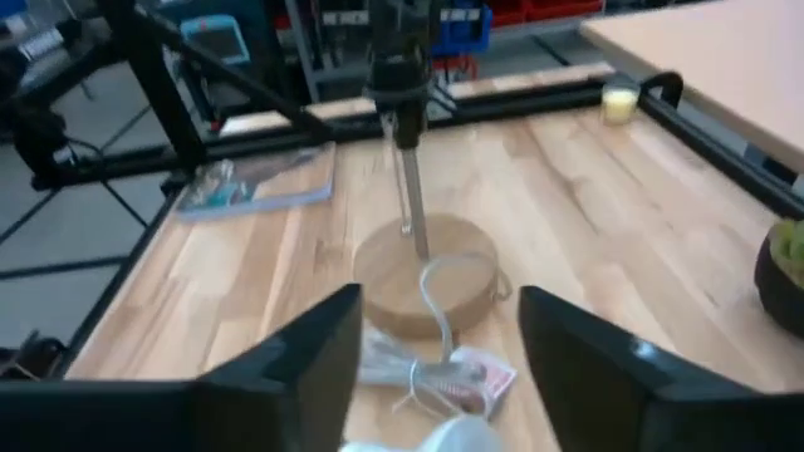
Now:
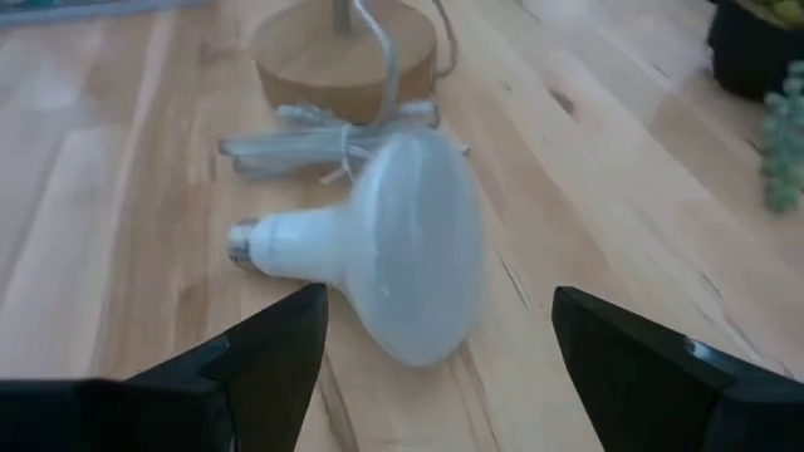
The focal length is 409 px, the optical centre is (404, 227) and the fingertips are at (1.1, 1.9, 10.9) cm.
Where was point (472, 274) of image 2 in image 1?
out of view
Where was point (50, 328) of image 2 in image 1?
out of view
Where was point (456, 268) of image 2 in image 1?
out of view
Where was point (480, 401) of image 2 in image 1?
out of view
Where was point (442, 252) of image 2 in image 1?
out of view
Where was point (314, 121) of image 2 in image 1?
[392, 350]
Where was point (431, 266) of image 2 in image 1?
out of view
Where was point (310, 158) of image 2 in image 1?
[388, 383]
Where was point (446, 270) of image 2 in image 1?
out of view
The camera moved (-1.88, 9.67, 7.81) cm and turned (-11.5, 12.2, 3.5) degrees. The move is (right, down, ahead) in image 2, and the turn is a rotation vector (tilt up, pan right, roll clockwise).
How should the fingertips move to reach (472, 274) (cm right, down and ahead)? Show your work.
In image 1: out of view, so can't triangulate
Depth ≈ 17.4 cm
Right of the camera = (x − centre x) × depth / focal length = (472 − 404) × 17.4 / 409 = 2.9 cm
Down from the camera = (y − centre y) × depth / focal length = (274 − 227) × 17.4 / 409 = 2.0 cm
From the fingertips = (right, down, depth) − fingertips = (2.9, 2.0, 17.4) − (1.1, 1.9, 10.9) = (1.8, 0.1, 6.5) cm
If I closed now, would that point be between the fingertips? no
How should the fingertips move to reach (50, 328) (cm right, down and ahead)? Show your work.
In image 1: out of view, so can't triangulate
Depth ≈ 18.4 cm
Right of the camera ≈ -16.1 cm
Down from the camera ≈ 4.6 cm
From the fingertips = (right, down, depth) − fingertips = (-16.1, 4.6, 18.4) − (1.1, 1.9, 10.9) = (-17.2, 2.7, 7.5) cm
If I closed now, would that point be between the fingertips? no
